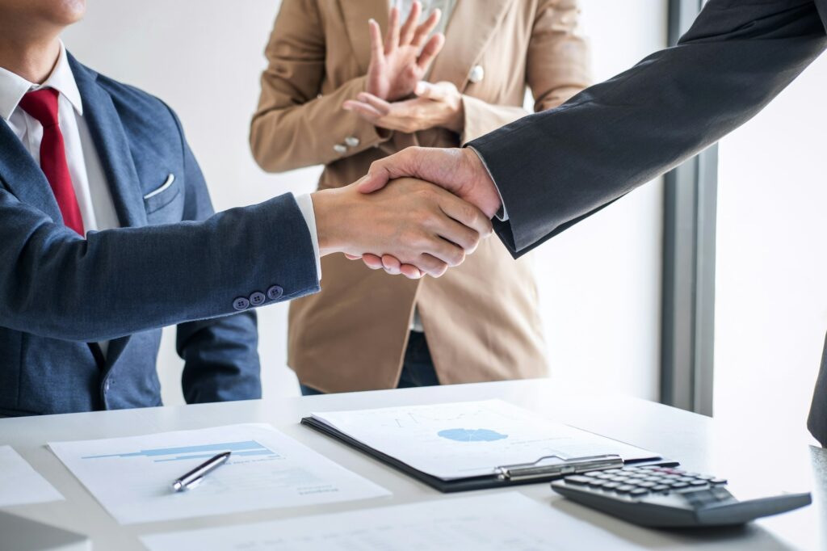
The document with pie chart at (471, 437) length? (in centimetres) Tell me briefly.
About 28.5 cm.
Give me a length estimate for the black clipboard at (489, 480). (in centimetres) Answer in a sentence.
It's about 27.6 cm long.
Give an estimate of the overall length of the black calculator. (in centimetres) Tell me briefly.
Approximately 17.2 cm.
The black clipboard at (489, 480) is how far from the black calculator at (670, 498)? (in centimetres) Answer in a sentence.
It comes to 14.8 cm.
